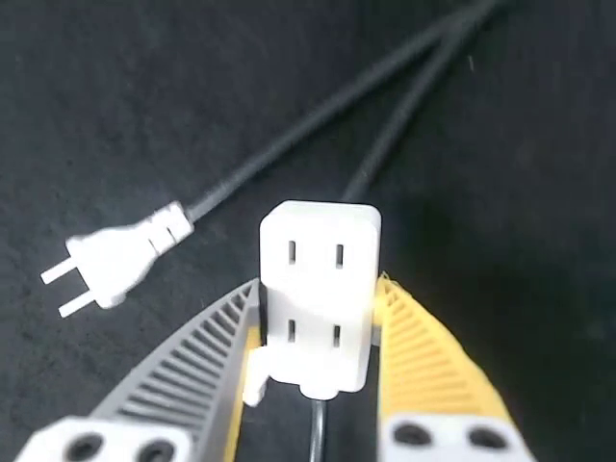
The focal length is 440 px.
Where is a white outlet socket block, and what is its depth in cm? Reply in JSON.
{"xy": [320, 245], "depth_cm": 11.4}
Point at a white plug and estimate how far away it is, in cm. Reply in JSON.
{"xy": [112, 257], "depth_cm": 15.3}
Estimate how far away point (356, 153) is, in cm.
14.9
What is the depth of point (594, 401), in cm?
14.1
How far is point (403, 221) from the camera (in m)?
0.148
